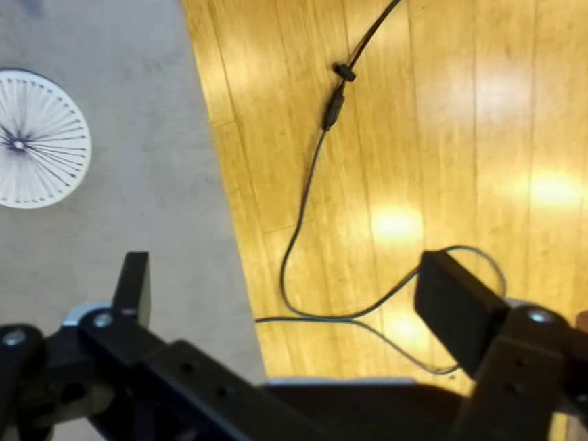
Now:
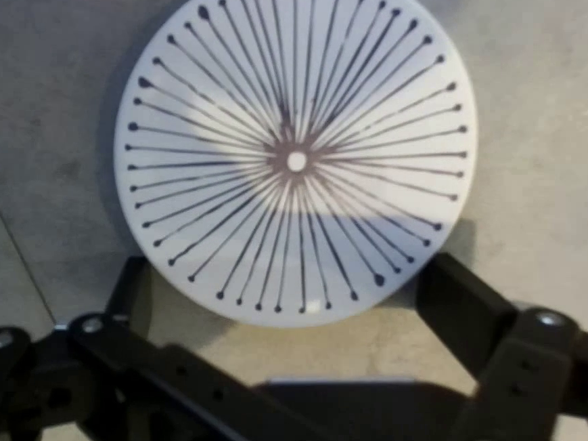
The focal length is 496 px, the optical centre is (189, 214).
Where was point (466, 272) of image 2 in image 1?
on the gripper
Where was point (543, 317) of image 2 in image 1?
on the gripper
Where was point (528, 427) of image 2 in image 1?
on the gripper
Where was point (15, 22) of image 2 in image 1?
out of view
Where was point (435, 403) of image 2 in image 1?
on the gripper
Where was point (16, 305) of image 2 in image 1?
out of view
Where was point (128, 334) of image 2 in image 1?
on the gripper
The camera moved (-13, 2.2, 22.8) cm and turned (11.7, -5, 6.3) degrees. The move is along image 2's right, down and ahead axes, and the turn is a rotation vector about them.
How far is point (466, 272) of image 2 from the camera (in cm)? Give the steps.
Match in image 1: it moves with the camera, so can't triangulate
Depth ~ 13.9 cm
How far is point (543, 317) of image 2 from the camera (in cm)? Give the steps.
Match in image 1: it moves with the camera, so can't triangulate
Depth ~ 11.5 cm
